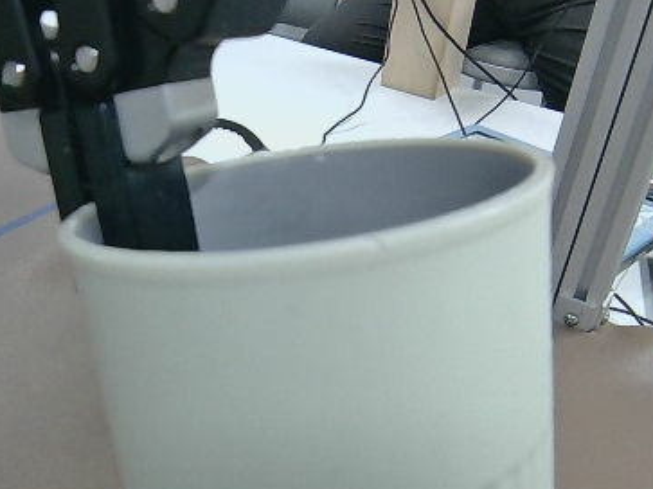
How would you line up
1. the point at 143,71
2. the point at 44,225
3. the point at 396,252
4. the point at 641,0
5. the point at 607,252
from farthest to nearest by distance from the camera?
the point at 44,225 → the point at 607,252 → the point at 641,0 → the point at 143,71 → the point at 396,252

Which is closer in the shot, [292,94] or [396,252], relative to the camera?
[396,252]

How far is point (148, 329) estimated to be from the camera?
0.11 metres

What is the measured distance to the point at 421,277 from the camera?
0.333 feet

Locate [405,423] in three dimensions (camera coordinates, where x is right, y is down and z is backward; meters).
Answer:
(0.010, 0.023, -0.107)

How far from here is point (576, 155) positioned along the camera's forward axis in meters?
0.56

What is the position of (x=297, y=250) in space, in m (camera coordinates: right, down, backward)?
(-0.003, 0.001, -0.099)

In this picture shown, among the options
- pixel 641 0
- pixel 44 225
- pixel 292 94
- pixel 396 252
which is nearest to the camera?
pixel 396 252

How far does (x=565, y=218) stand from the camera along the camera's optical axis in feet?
1.92

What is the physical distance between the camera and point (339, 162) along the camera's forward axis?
0.494 feet

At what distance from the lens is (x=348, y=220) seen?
15.5 cm

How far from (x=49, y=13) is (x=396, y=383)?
0.278ft

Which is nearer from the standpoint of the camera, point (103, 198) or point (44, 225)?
point (103, 198)

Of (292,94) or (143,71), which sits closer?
(143,71)

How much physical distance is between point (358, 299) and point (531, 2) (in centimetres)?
157.0

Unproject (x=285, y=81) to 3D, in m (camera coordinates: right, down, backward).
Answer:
(-0.065, -0.252, -1.309)

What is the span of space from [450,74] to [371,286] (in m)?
1.25

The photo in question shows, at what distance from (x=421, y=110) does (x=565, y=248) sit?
68.6cm

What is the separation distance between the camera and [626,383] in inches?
22.44

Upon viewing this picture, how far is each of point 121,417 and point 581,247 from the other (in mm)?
514

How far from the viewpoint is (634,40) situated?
520 millimetres

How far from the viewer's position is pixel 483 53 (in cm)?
163.8

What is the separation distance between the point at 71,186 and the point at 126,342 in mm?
37
